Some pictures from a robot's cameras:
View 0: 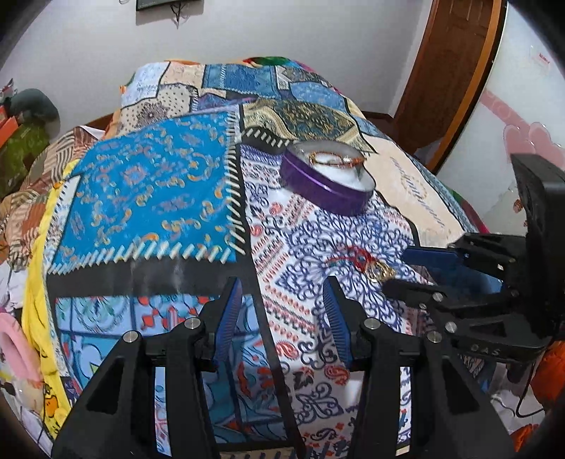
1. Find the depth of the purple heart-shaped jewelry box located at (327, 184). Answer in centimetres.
19.3 cm
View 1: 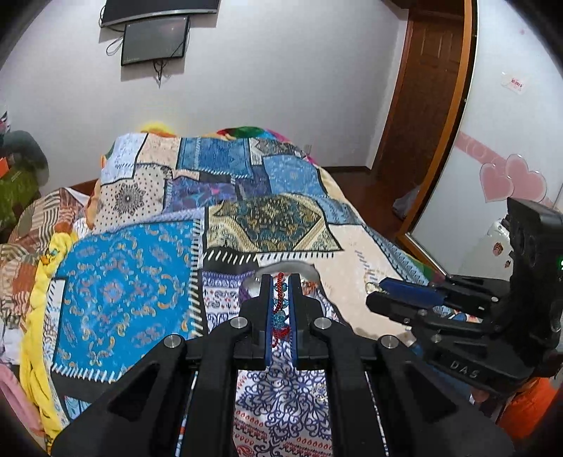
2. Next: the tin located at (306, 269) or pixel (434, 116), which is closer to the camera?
The tin located at (306, 269)
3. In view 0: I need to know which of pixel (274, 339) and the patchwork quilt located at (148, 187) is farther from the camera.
The patchwork quilt located at (148, 187)
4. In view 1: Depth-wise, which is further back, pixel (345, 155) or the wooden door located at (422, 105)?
Pixel (345, 155)
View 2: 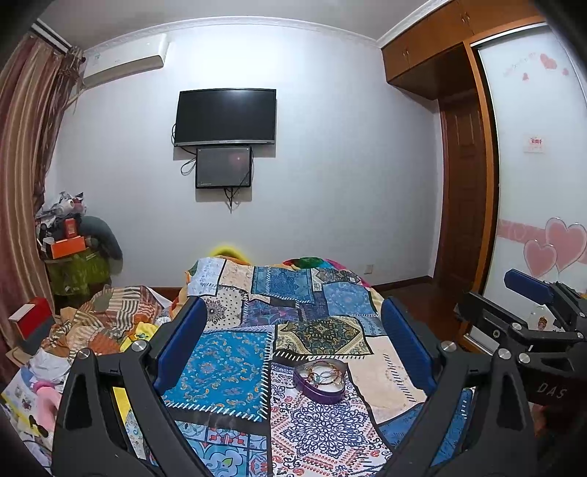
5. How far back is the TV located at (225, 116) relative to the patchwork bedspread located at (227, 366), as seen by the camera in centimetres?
97.6 cm
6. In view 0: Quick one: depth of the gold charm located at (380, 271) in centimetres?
17.3 cm
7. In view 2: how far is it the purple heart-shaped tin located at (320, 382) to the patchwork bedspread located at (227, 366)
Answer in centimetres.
18.7 cm
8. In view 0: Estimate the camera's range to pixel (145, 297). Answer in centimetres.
12.3 cm
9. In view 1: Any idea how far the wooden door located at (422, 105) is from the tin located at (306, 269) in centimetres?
199.7 cm
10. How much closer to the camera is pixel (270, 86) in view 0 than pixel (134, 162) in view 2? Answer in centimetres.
69.3 cm
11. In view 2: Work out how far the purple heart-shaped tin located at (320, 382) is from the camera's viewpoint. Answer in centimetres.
33.9 cm
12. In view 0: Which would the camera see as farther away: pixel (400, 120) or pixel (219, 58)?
Pixel (400, 120)
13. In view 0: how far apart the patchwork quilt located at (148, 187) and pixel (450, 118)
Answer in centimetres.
202.7 cm
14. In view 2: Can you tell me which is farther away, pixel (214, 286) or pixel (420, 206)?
Pixel (420, 206)
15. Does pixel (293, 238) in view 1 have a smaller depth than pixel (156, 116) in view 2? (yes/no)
Yes
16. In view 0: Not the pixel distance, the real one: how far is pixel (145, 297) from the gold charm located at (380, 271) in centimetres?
18.7 cm
